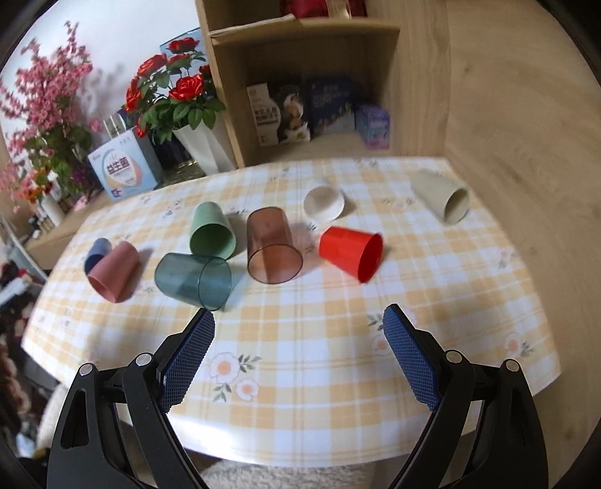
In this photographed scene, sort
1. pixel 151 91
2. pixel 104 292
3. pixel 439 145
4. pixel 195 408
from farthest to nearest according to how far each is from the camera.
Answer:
1. pixel 439 145
2. pixel 151 91
3. pixel 104 292
4. pixel 195 408

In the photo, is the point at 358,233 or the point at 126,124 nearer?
the point at 358,233

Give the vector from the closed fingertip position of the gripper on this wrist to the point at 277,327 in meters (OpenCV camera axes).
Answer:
(-0.023, 0.055, 0.133)

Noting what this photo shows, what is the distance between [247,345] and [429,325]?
0.706 feet

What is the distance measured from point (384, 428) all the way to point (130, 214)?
0.722 meters

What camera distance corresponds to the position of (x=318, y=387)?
0.677 ft

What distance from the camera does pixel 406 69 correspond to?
0.356m

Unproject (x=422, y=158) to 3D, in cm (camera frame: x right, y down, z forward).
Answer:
(32.3, -23.2, 49.7)

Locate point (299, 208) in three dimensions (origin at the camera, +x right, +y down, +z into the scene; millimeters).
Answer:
(6, -74, 412)

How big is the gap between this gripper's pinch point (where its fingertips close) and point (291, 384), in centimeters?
13.2

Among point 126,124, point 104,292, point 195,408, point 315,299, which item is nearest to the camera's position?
point 195,408

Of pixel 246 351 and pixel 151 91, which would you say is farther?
pixel 151 91

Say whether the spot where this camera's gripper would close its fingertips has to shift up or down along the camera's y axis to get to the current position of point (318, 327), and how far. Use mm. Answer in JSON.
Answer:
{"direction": "down", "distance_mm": 52}

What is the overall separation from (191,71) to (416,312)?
726mm

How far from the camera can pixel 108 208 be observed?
0.612 m

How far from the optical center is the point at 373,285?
0.925 feet

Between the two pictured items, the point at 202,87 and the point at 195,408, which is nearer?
the point at 195,408

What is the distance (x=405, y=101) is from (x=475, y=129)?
0.579 feet

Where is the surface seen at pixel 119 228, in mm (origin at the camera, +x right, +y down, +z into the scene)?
(-477, -57, 492)

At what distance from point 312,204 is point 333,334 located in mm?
209

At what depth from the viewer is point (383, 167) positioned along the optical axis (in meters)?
0.485

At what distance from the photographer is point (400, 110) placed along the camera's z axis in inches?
17.76

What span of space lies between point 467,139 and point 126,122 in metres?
1.055

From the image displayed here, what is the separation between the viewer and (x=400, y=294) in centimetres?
26.6

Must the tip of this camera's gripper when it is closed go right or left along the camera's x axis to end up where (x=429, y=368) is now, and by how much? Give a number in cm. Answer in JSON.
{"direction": "right", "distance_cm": 4.6}

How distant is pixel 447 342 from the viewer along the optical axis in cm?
20.9

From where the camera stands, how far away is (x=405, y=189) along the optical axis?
1.370 ft
